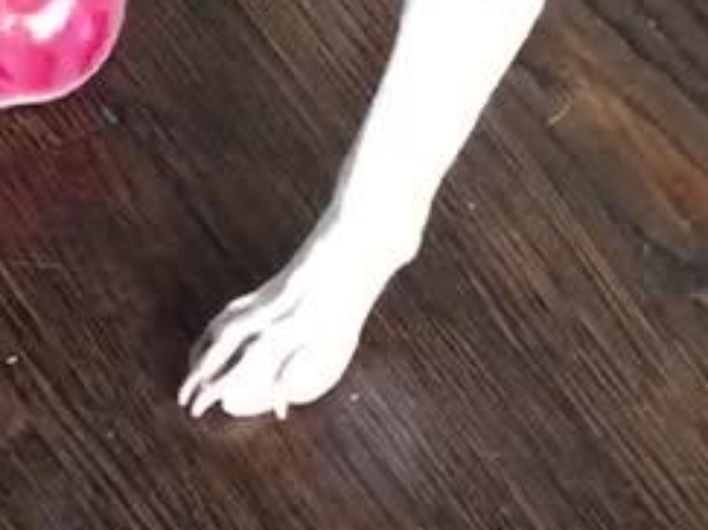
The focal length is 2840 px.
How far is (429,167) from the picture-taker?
4.04 feet

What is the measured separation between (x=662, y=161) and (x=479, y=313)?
5.2 inches

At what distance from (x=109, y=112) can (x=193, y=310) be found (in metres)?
0.13

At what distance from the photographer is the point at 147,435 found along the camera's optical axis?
1304 mm

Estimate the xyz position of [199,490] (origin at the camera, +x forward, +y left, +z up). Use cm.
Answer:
(129, 7, -10)

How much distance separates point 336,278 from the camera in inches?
50.5

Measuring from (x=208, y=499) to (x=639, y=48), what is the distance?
13.8 inches

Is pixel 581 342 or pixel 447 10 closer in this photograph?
pixel 447 10

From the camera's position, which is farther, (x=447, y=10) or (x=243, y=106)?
(x=243, y=106)

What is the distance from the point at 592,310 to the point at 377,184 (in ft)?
0.58

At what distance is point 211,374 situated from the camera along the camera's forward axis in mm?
1298

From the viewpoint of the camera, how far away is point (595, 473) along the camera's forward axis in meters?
1.32

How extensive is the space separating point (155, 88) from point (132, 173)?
0.18 feet

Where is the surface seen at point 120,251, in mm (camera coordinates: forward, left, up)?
(1362, 112, 6)

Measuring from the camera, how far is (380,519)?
50.9 inches

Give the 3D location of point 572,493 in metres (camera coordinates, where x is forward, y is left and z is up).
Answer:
(1.31, -0.10, -0.10)

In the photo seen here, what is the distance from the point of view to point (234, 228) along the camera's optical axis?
137 cm

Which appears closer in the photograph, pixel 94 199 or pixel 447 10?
pixel 447 10

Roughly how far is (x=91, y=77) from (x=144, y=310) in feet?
0.45

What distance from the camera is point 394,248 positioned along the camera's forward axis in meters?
1.28

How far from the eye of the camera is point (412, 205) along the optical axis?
1254 mm
